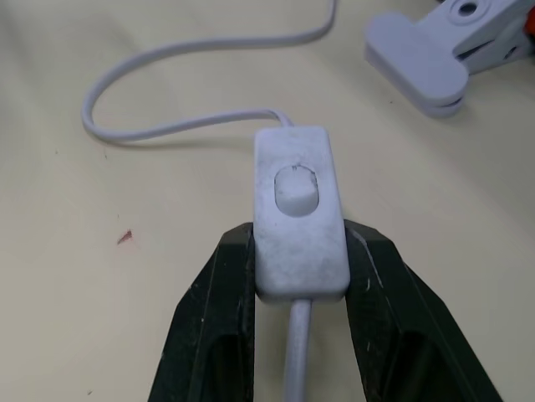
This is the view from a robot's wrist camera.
The width of the switch is 1.1 cm.
The estimated depth of the switch from the camera is 8.7 cm.
